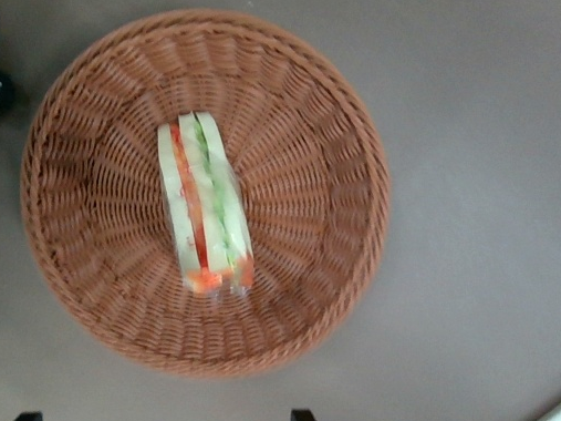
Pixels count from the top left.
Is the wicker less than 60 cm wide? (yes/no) yes
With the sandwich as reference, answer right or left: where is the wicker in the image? left
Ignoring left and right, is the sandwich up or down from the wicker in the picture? up
